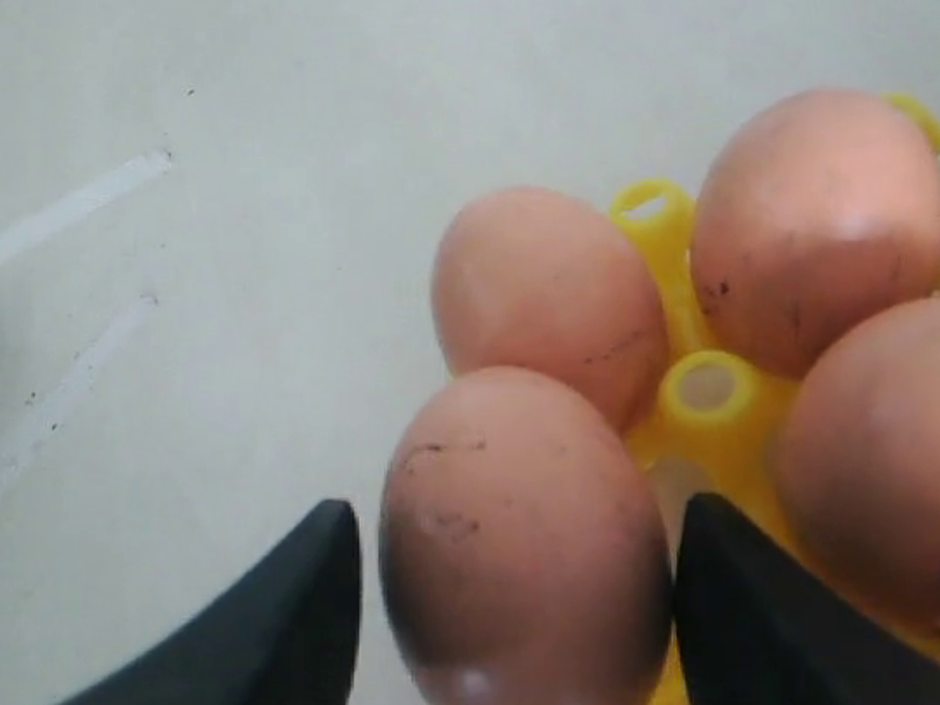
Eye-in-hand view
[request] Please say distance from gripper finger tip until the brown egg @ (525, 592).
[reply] 1.8 centimeters
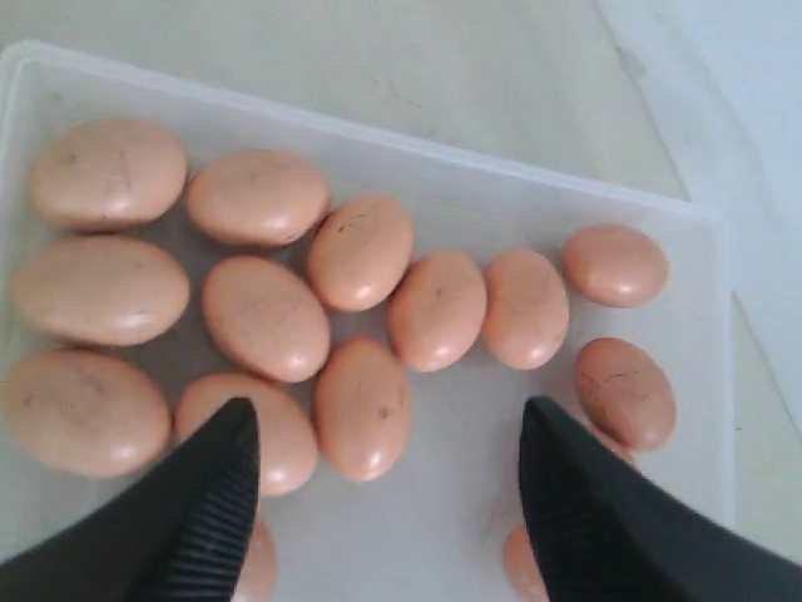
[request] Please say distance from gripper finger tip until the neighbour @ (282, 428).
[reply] 11.2 centimeters
